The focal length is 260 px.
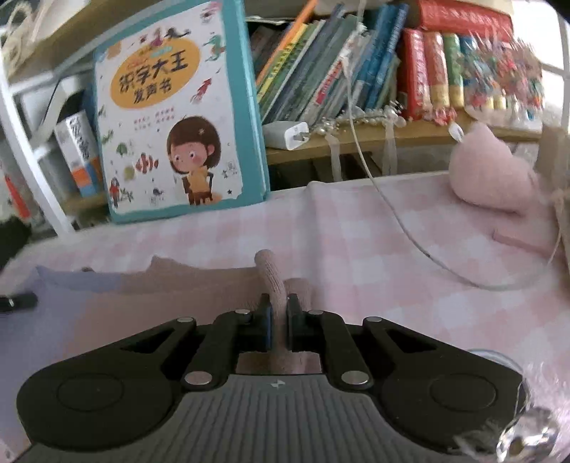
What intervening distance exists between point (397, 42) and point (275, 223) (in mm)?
311

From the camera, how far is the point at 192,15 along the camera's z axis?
231mm

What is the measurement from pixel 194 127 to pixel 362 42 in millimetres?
252

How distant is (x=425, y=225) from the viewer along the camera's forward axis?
21.5 cm

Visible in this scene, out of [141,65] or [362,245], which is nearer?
[362,245]

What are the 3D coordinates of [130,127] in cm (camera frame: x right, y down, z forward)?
(-19.3, -14.7, 29.6)

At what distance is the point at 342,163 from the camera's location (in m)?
0.320

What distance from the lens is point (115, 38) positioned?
25.2 cm

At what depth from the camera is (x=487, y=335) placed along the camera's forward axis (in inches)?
4.84

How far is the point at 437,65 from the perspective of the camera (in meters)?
0.316

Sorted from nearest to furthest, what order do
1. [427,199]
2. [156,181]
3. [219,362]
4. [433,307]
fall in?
[219,362]
[433,307]
[427,199]
[156,181]

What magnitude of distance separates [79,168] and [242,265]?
1.158 feet

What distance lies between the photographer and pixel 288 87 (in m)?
0.323

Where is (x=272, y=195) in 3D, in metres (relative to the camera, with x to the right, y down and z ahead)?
(-0.004, -0.048, 0.305)

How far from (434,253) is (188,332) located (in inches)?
7.58

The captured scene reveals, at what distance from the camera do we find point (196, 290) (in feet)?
0.615

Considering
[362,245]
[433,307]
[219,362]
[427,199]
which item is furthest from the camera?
[427,199]

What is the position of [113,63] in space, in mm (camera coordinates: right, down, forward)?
(-232, -249, 266)

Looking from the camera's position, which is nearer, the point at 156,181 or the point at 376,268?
the point at 376,268

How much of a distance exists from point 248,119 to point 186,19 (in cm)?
16.8

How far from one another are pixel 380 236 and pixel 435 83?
1.117 ft

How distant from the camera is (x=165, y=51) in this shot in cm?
25.3

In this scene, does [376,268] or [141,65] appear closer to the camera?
[376,268]
